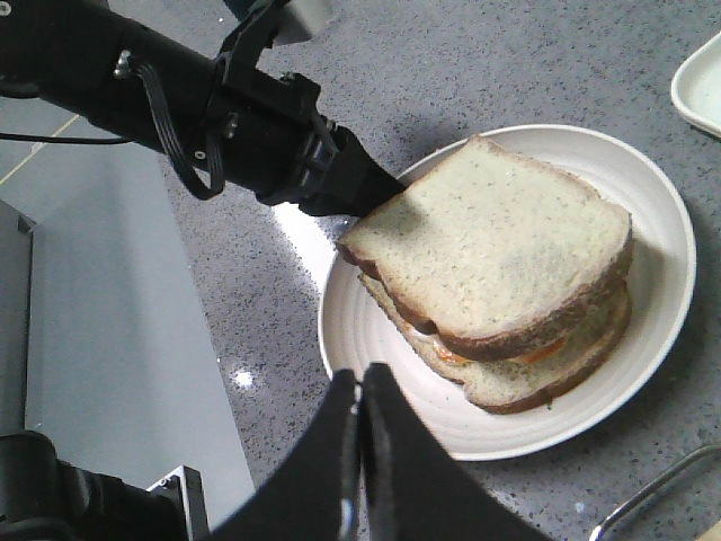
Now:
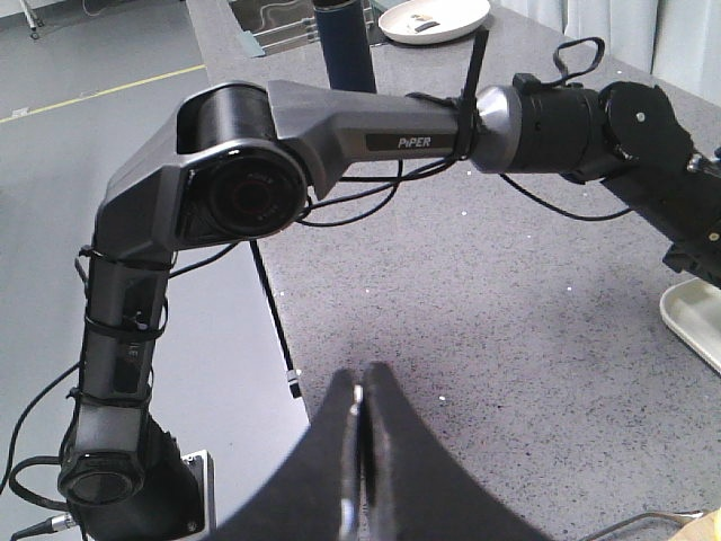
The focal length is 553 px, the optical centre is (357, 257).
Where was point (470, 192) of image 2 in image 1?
[397, 40]
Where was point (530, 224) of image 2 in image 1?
[476, 51]
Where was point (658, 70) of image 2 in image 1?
out of view
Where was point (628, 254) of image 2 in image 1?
[616, 35]
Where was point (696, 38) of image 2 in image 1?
out of view
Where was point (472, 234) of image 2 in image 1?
[405, 96]
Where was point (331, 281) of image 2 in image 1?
[248, 224]
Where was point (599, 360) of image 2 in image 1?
hidden
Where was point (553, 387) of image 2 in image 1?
hidden
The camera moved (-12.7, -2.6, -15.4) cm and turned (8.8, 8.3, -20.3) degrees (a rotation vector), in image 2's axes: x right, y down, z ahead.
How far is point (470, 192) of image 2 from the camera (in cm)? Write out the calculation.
Match in image 1: (397, 40)
Lens distortion: small
With the camera's turn undone = (397, 40) rotated by (-8.8, -8.3, 20.3) degrees = (373, 145)
Shift in x = 373 - 470 = -97 px
Pixels from centre = 373 - 357 = 16 px
Depth = (focal length × move right - pixels from centre × move ahead) / shift = (553 × (-12.7) - 16 × (-15.4)) / (-97) = (-7023.1 - (-246.4)) / (-97) = -6776.7 / (-97) = 69.9 cm
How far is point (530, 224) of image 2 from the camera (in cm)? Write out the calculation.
Match in image 1: (476, 51)
Lens distortion: small
With the camera's turn undone = (476, 51) rotated by (-8.8, -8.3, 20.3) degrees = (438, 182)
Shift in x = 438 - 530 = -92 px
Pixels from centre = 438 - 357 = 81 px
Depth = (focal length × move right - pixels from centre × move ahead) / shift = (553 × (-12.7) - 81 × (-15.4)) / (-92) = (-7023.1 - (-1247.4)) / (-92) = -5775.7 / (-92) = 62.8 cm
